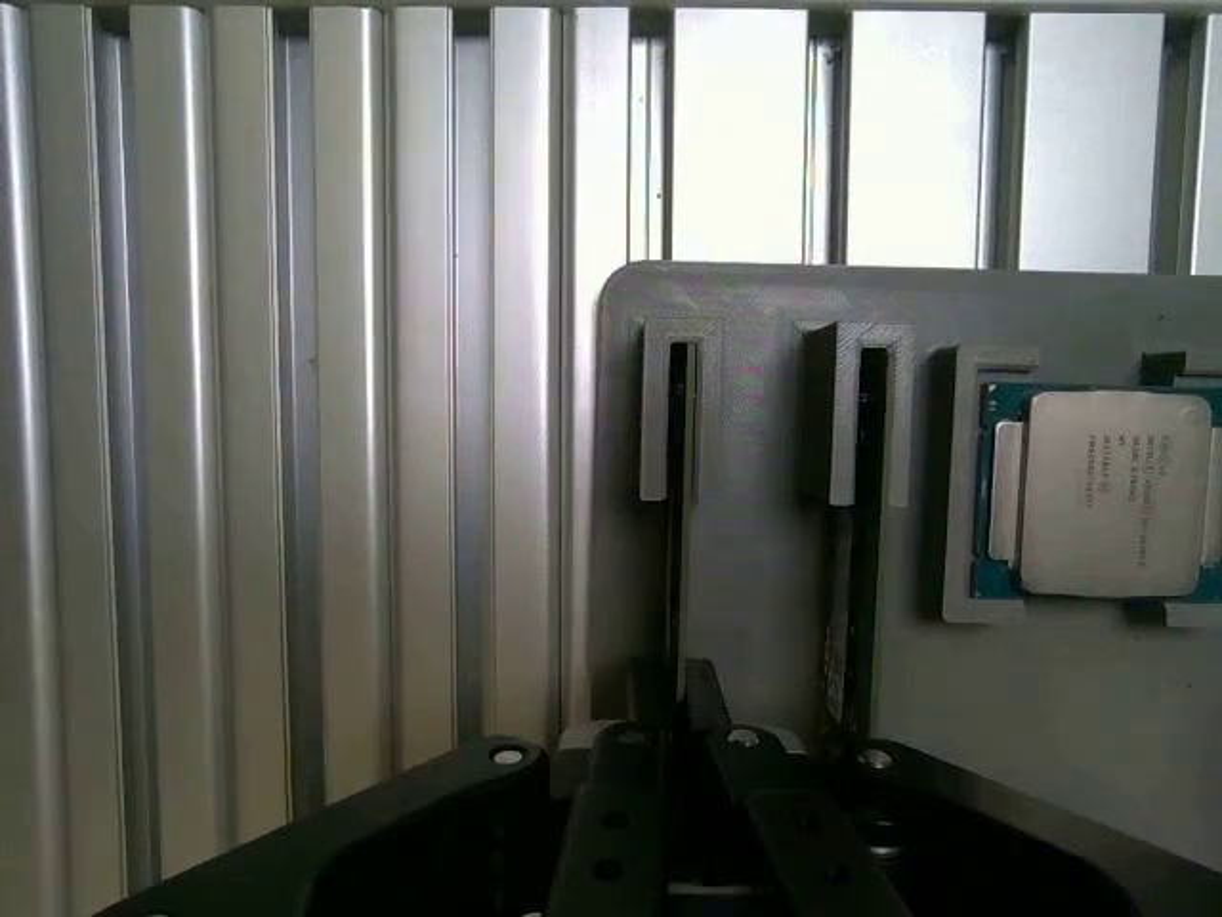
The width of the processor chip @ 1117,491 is 1.5 inches.
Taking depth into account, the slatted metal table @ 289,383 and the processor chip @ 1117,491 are 7.1 inches apart.
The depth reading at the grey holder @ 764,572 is 6.5 inches.
